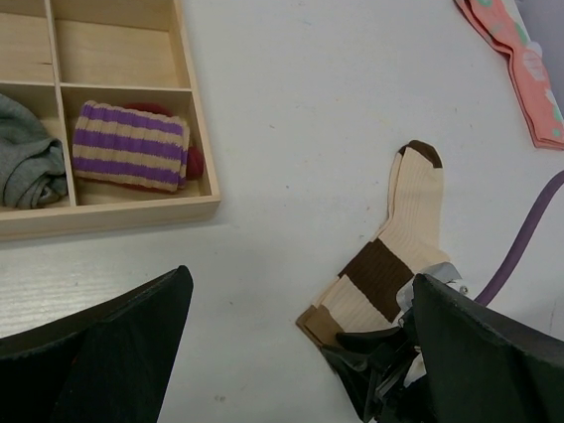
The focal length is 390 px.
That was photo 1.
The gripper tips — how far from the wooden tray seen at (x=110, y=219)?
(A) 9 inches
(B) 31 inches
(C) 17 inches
(A)
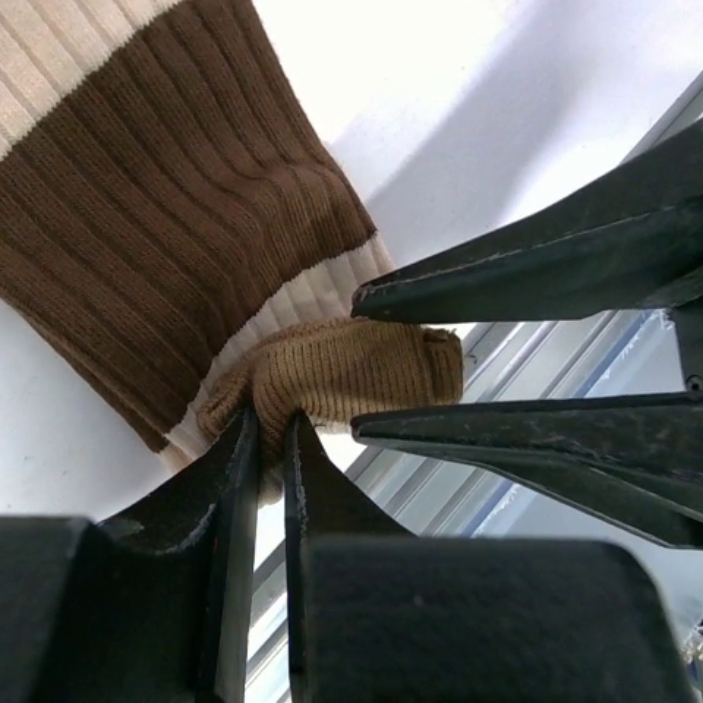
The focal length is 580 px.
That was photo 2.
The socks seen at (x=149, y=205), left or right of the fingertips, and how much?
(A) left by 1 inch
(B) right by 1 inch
(A)
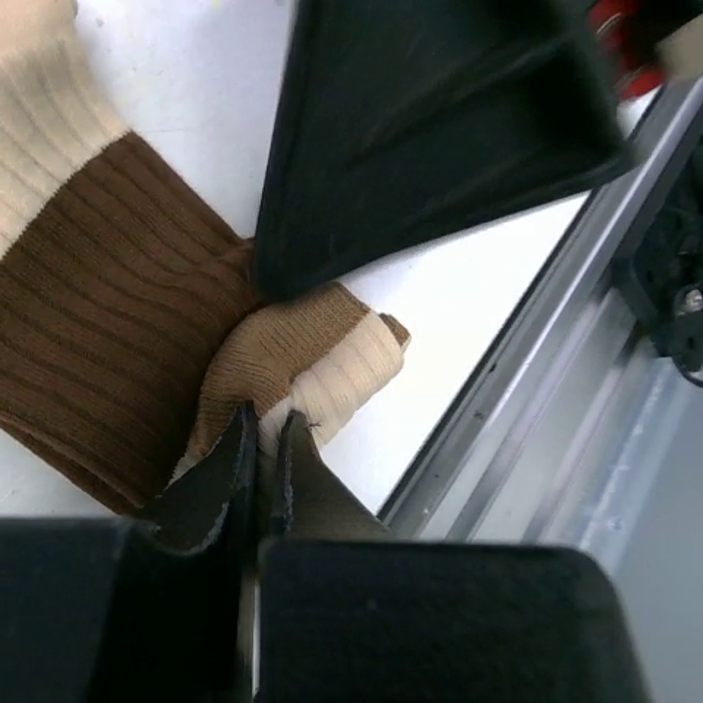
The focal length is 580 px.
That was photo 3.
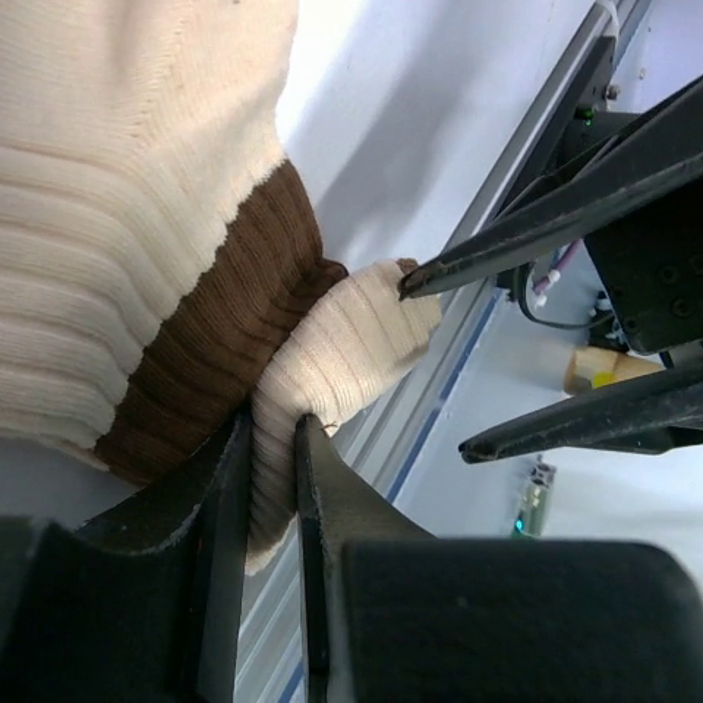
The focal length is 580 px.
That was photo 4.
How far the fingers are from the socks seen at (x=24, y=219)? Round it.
3 inches
